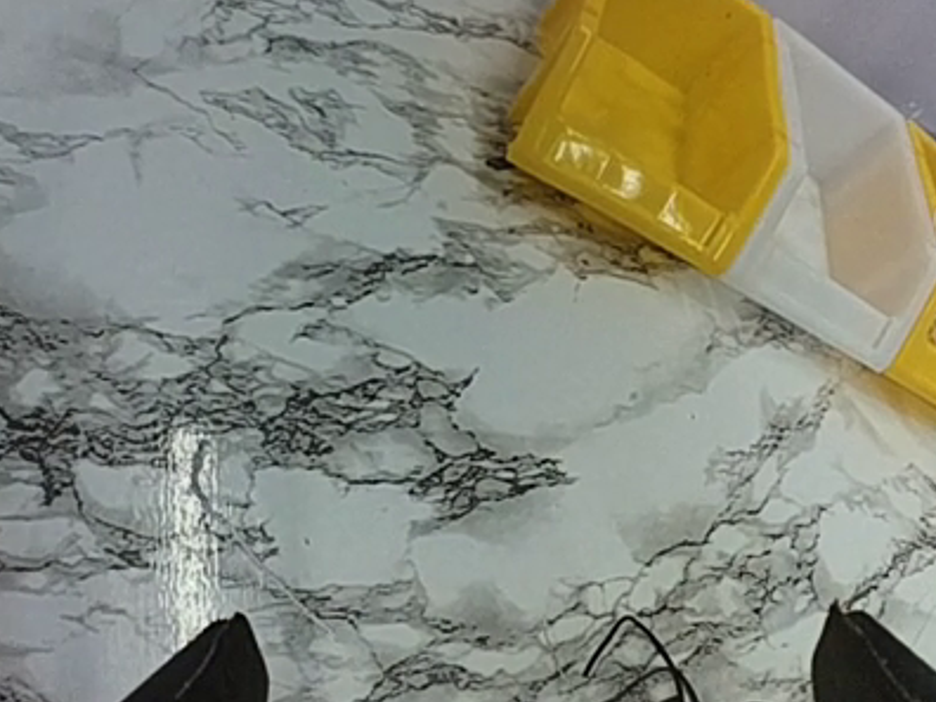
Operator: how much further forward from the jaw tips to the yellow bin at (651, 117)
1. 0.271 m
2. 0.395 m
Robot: 2. 0.395 m
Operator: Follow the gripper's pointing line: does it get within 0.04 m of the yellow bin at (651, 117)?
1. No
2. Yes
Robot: 1. No
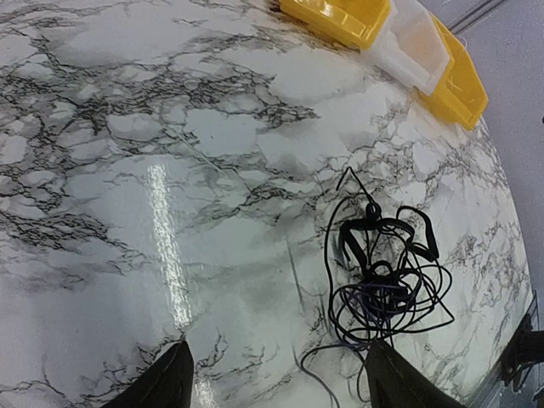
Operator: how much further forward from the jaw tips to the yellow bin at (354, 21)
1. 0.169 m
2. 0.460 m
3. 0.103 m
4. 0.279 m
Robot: 4. 0.279 m
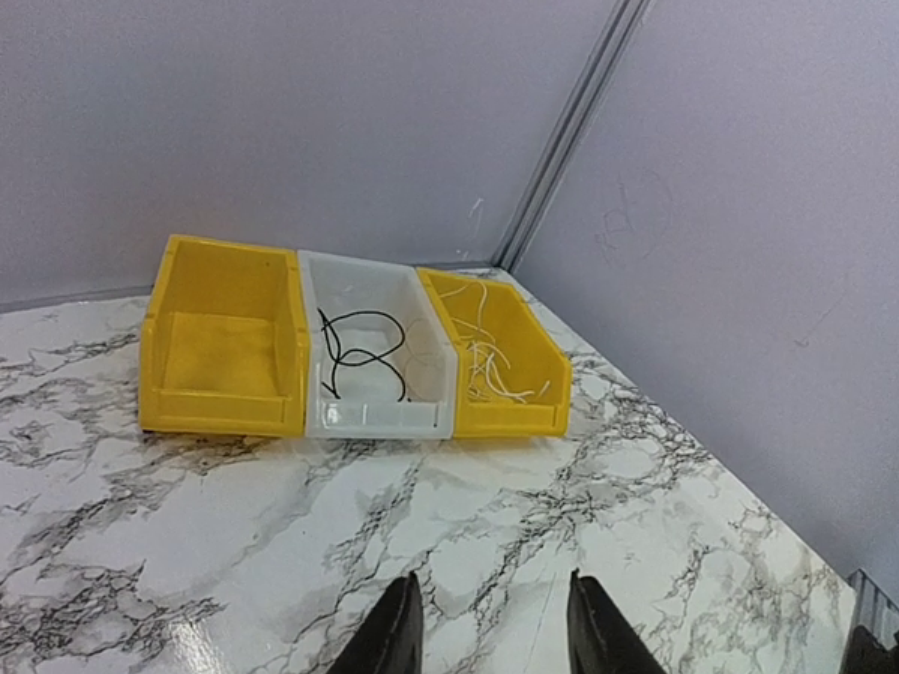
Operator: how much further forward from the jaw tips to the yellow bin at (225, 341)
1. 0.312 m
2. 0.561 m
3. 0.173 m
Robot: 1. 0.312 m
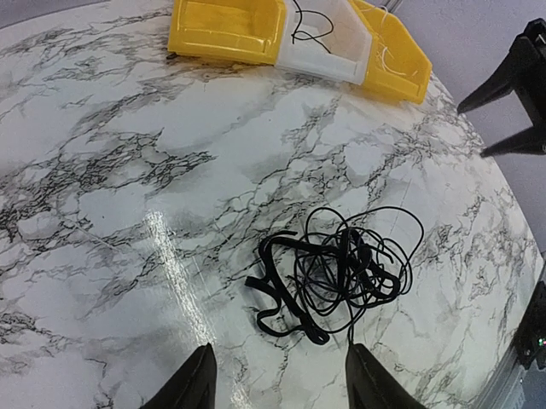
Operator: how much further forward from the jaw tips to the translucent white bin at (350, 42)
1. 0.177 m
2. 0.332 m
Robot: 2. 0.332 m
